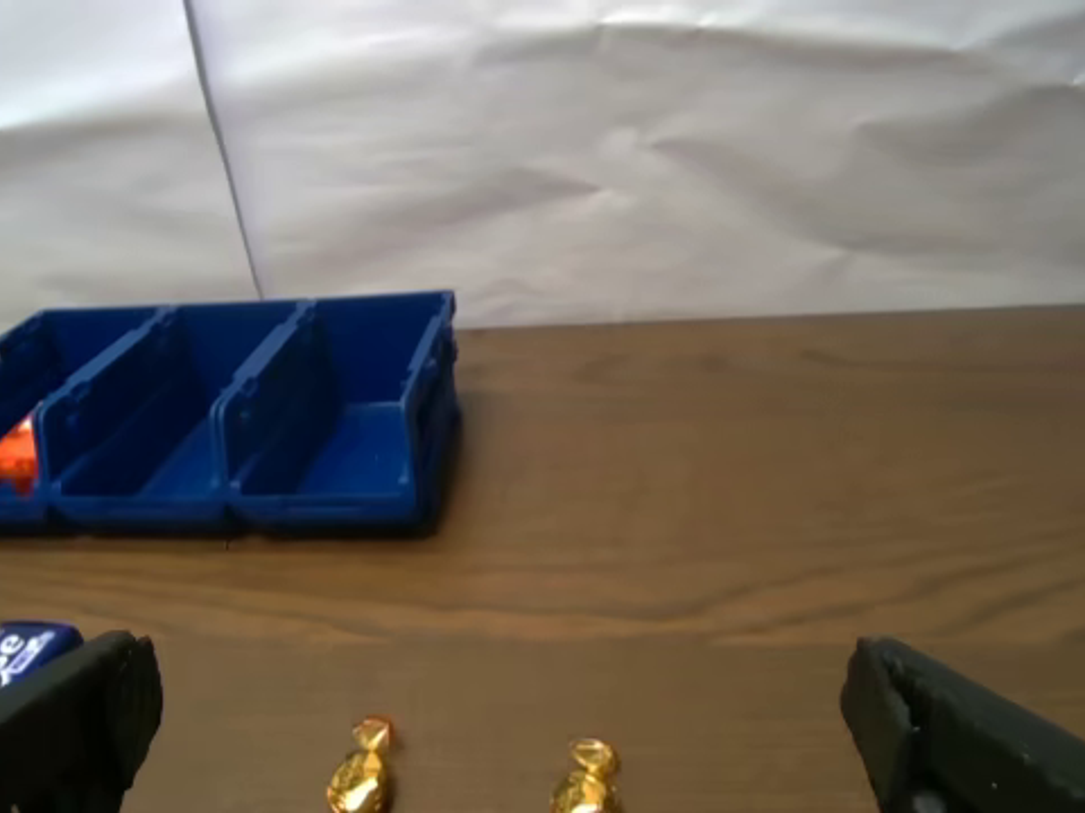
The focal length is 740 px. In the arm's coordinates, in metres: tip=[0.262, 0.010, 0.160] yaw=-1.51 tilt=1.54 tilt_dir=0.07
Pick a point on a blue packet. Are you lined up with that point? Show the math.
Blue packet: at (23, 644)
Going straight down, the gripper lands: below the image
Gap right in the image: about -0.221 m
Gap up in the image: about 0.142 m
Image right, in the arm's axes = (cos(yaw), sin(yaw)) = (cos(-1.51), sin(-1.51)) = (0.061, -0.998)
Image up, in the arm's axes = (-sin(yaw), cos(yaw)) = (0.998, 0.061)
Move = gap right * image right + gap up * image up = -0.221 * (0.061, -0.998) + 0.142 * (0.998, 0.061) = (0.128, 0.229) m
Goal = tip + move = (0.262, 0.010) + (0.128, 0.229) = (0.390, 0.239) m
Length of the move = sqrt(0.128^2 + 0.229^2) = 0.262 m
Lined up (within 0.02 m)? 0.262 >= 0.02, so no
